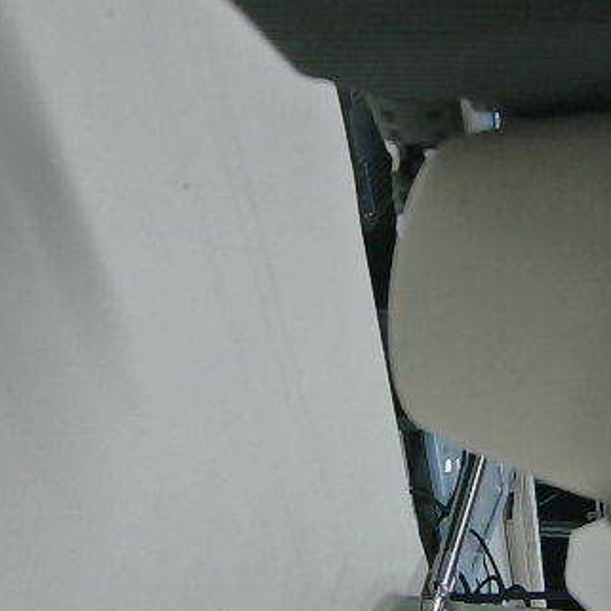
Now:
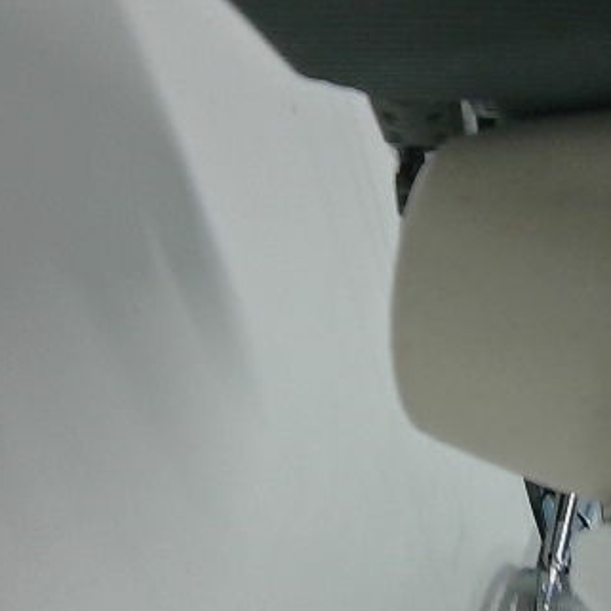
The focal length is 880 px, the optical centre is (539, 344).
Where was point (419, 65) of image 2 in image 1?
on the gripper
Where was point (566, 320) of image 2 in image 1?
moved
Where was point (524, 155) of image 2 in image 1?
moved
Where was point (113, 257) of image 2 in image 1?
out of view
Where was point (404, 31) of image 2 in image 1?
on the gripper
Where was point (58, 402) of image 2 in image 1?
out of view
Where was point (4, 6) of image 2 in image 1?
out of view
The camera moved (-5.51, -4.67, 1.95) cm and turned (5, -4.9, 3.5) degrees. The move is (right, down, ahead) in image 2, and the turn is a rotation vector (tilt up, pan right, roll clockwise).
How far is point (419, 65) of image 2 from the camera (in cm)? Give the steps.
In image 1: it moves with the camera, so can't triangulate
Depth by eye ≈ 9.3 cm
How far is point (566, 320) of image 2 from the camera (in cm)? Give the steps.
In image 1: it moved, so can't triangulate
Depth by eye ≈ 10.1 cm
